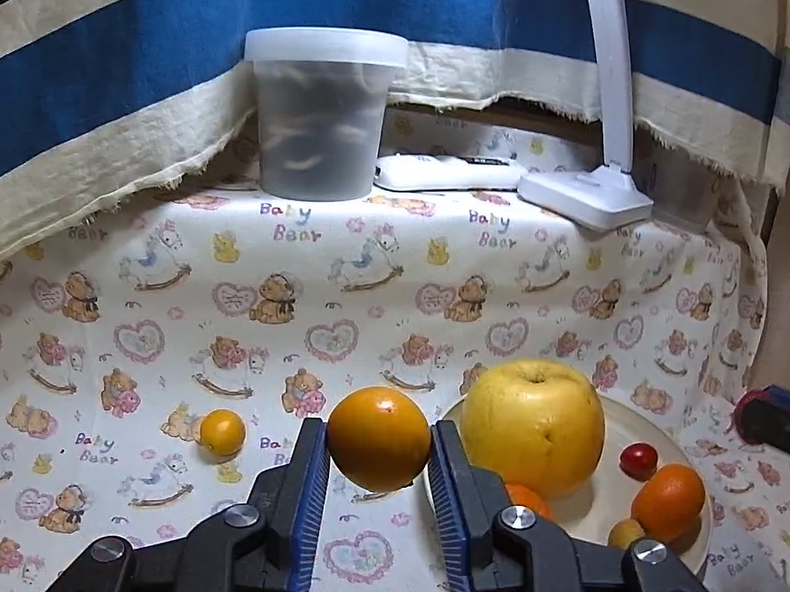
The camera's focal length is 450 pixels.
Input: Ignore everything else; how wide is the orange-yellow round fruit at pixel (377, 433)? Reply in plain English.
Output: About 28 mm.
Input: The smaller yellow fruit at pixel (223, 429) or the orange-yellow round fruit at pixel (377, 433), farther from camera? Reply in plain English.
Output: The smaller yellow fruit is the more distant one.
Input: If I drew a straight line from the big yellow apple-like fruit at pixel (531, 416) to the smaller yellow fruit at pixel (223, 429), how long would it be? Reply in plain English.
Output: Roughly 179 mm.
